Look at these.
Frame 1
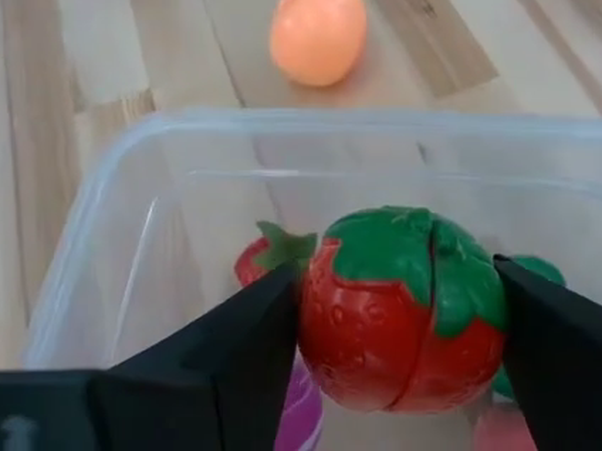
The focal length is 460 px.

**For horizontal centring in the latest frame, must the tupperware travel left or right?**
Right.

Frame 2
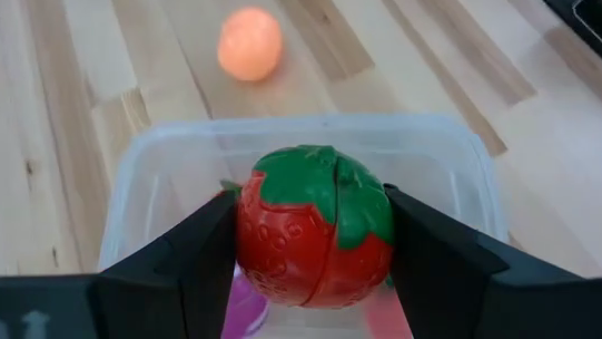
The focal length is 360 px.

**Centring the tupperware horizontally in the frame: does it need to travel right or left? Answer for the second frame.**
Right.

